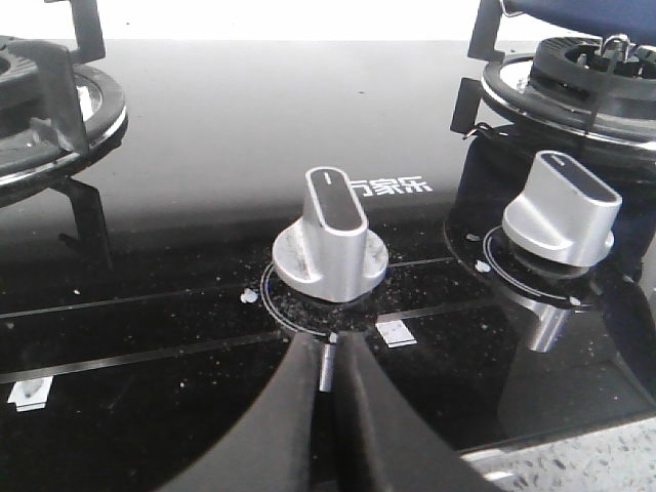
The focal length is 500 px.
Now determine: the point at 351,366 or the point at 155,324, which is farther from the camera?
point at 155,324
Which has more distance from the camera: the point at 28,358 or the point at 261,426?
point at 28,358
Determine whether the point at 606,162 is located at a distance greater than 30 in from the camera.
no
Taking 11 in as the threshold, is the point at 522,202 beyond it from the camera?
no
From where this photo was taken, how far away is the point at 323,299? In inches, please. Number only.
7
